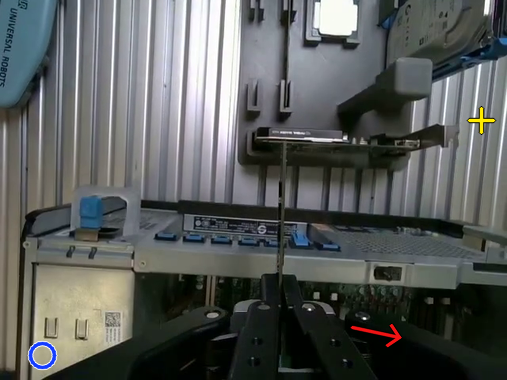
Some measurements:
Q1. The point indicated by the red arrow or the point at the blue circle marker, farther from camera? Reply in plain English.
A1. The farther one is the point at the blue circle marker.

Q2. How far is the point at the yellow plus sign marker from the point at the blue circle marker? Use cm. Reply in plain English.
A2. About 50.8 cm.

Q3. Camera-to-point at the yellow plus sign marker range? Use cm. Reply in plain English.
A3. It's roughly 38.9 cm from the lens.

